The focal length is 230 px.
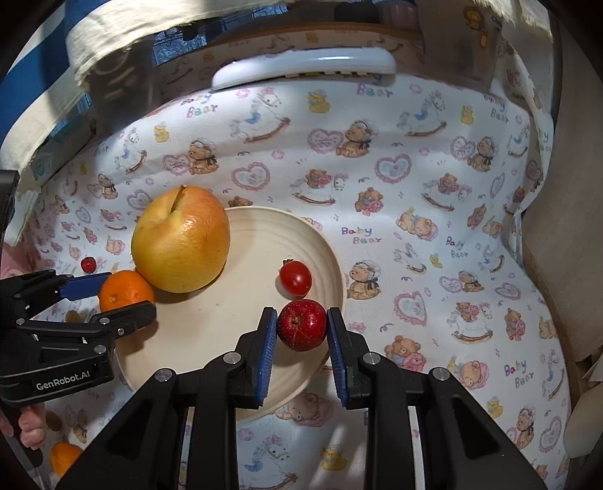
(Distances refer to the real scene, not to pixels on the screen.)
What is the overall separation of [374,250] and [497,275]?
0.161 meters

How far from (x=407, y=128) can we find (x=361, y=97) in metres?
0.048

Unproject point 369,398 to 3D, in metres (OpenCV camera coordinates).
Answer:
(0.022, 0.046, 0.061)

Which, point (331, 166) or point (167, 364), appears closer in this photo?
point (167, 364)

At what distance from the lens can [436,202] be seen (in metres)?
0.209

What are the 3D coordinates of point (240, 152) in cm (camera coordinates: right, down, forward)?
(-5.1, -8.5, 17.6)

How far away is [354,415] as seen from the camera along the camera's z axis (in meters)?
0.116

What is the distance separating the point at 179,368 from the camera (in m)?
0.140

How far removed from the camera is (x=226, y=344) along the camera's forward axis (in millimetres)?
154

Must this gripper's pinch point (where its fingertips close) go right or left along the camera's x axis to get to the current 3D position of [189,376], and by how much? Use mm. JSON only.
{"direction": "left", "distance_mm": 41}

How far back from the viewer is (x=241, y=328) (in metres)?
0.162

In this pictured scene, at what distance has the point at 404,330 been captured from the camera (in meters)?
0.148

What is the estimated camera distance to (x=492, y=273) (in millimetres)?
198

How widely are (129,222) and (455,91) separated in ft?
1.231

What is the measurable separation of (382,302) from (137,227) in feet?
0.653

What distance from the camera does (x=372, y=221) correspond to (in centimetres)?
23.0

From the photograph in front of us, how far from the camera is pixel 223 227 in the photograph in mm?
168

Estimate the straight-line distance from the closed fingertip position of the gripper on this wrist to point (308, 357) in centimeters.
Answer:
2.8

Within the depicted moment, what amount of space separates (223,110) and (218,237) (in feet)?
0.324

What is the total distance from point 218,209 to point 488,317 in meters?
0.245

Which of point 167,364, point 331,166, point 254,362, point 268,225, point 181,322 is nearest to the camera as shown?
point 254,362

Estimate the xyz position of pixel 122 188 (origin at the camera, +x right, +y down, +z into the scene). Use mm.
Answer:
(-196, -72, 188)

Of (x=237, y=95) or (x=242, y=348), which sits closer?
(x=242, y=348)

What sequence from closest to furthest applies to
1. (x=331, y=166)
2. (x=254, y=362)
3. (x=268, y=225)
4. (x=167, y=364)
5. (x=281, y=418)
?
(x=254, y=362) < (x=281, y=418) < (x=167, y=364) < (x=331, y=166) < (x=268, y=225)

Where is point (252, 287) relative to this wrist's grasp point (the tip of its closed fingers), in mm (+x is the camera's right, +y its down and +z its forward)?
(-42, -9, 55)

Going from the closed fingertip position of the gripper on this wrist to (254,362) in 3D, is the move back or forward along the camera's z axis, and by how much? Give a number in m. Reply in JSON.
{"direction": "back", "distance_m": 0.055}
